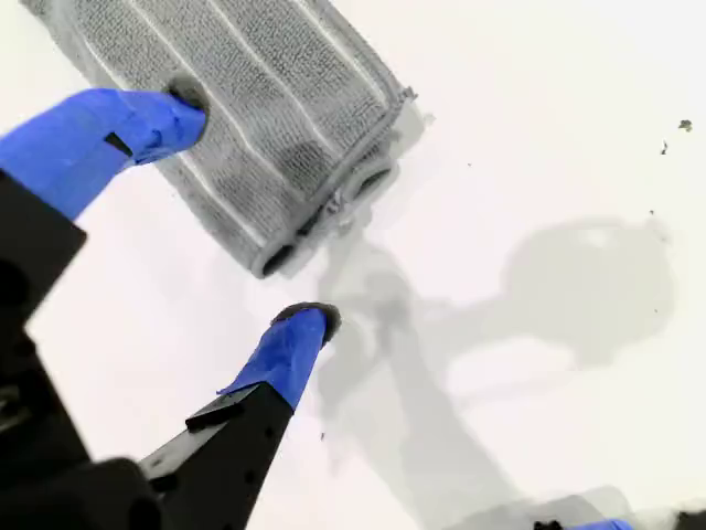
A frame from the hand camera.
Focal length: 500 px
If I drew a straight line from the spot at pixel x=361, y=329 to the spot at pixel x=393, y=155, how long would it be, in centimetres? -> 7.4 cm
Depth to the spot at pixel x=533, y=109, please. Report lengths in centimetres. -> 17.2 cm
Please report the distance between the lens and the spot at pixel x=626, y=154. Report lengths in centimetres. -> 16.3 cm
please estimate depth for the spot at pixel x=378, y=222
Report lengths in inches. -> 7.9 in
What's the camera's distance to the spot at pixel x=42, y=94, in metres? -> 0.250 m
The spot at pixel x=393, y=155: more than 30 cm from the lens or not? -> no
